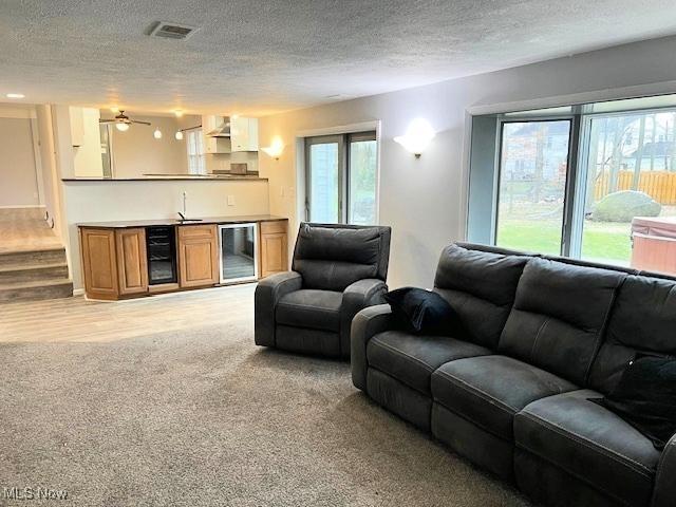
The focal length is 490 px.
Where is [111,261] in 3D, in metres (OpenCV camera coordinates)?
(-2.58, 0.09, 5.61)

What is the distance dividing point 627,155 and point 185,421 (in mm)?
3568

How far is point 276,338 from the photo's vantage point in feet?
13.0

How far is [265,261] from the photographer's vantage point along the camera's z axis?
6711mm

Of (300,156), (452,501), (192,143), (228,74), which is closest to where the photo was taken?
(452,501)

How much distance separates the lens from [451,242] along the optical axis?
14.2 ft

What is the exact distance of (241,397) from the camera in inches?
128

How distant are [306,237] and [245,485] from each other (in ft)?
8.21

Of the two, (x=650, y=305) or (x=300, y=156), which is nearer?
(x=650, y=305)

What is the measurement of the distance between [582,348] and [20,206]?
11748 millimetres

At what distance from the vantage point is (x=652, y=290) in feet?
7.72

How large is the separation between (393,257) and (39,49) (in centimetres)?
335

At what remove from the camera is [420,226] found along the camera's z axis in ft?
15.1

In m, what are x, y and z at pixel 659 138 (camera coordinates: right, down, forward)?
(2.25, -0.80, 3.45)

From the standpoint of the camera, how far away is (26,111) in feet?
33.9

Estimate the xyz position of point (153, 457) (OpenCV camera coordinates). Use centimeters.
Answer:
(-95, 106, 256)

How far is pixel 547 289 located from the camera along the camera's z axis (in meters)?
2.73

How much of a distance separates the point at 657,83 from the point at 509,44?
859 mm

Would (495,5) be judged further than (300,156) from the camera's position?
No

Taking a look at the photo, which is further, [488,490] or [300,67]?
[300,67]

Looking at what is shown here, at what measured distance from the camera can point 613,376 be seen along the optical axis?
2.34 m

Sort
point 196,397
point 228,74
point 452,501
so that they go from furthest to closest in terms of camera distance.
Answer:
point 228,74, point 196,397, point 452,501

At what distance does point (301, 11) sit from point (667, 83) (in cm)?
209
